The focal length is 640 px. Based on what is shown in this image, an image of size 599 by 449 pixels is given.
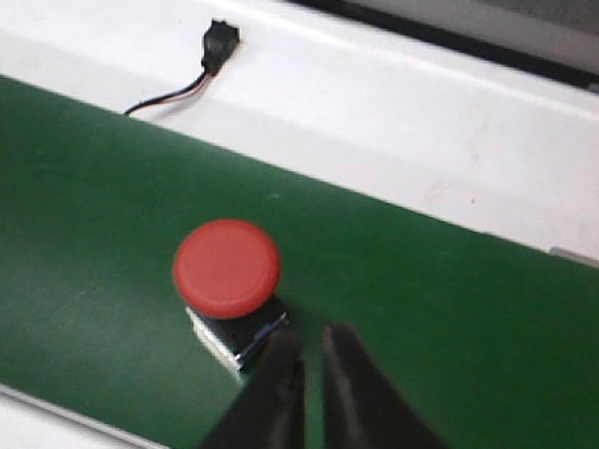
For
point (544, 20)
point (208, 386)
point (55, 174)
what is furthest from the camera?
point (544, 20)

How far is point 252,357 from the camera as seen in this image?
274 mm

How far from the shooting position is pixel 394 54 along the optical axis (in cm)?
44.9

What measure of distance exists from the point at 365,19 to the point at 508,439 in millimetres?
309

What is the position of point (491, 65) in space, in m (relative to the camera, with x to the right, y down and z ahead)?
(0.135, -0.111, 0.446)

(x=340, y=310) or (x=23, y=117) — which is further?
(x=23, y=117)

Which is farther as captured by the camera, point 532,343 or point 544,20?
point 544,20

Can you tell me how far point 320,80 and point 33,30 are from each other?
20.2cm

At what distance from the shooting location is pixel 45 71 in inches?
17.13

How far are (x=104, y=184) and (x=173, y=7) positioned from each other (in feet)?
0.65

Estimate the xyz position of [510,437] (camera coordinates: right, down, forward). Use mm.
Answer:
(89, 90, 274)

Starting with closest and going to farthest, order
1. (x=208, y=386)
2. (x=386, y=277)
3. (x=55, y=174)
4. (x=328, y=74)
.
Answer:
1. (x=208, y=386)
2. (x=386, y=277)
3. (x=55, y=174)
4. (x=328, y=74)

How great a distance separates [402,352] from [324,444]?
192mm

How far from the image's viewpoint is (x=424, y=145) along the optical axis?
41.5 centimetres

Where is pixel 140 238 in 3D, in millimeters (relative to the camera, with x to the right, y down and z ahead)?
(-76, 7, 311)

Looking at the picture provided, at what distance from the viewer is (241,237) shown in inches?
8.90

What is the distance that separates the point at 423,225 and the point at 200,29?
0.24 metres

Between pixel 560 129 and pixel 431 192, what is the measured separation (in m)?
0.10

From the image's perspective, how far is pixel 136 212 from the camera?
1.038 ft

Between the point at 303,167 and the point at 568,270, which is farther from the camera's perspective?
the point at 303,167

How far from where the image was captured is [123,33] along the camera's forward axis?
17.81 inches

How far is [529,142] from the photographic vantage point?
1.371 feet

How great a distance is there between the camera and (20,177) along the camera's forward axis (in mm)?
324
